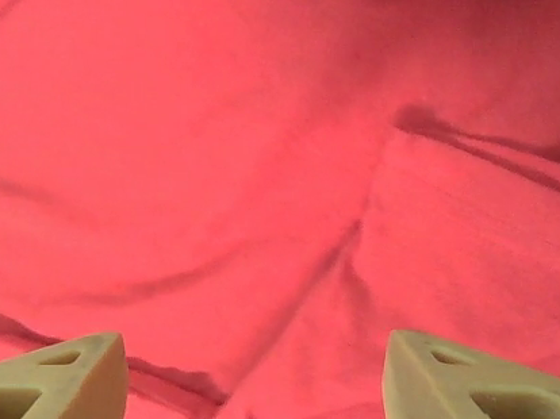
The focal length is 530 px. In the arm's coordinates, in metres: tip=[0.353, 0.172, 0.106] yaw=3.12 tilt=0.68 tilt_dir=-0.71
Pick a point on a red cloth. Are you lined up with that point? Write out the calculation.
Red cloth: at (250, 110)
Where the gripper would land if lowered vertically: (408, 257)
Gap right in the picture ~ -0.059 m
Gap up in the picture ~ 0.048 m
Picture right, in the arm's axes = (cos(yaw), sin(yaw)) = (cos(3.12), sin(3.12)) = (-1.000, 0.022)
Picture up, in the arm's axes = (-sin(yaw), cos(yaw)) = (-0.022, -1.000)
Move = gap right * picture right + gap up * picture up = -0.059 * (-1.000, 0.022) + 0.048 * (-0.022, -1.000) = (0.058, -0.049) m
Goal = tip + move = (0.353, 0.172) + (0.058, -0.049) = (0.411, 0.123) m
Length of the move = sqrt(0.058**2 + (-0.049)**2) = 0.076 m
Lined up (within 0.02 m)? 0.076 >= 0.02, so no
